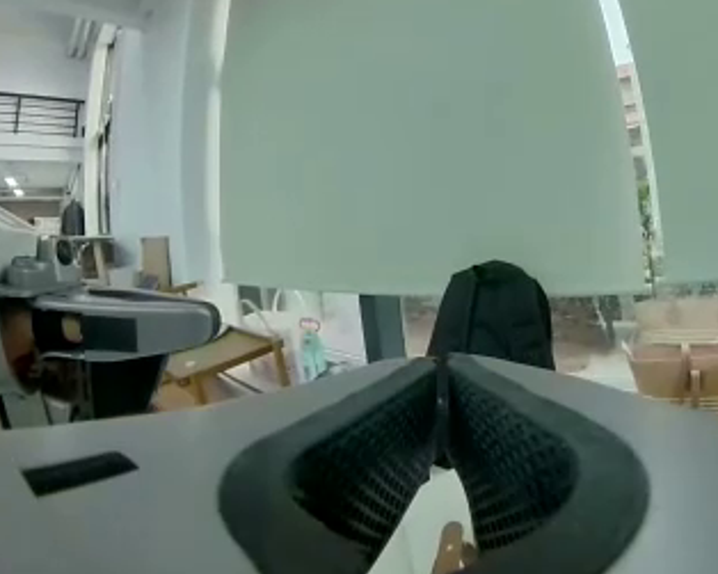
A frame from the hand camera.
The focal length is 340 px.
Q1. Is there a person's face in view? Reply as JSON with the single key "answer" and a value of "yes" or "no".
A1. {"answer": "no"}

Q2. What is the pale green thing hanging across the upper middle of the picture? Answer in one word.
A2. Blind

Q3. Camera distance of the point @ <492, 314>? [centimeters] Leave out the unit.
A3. 71.9

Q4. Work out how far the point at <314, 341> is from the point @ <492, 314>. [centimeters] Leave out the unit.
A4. 66.0

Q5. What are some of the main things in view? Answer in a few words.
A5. Gripper fingers, window blinds, a black backpack, wooden furniture

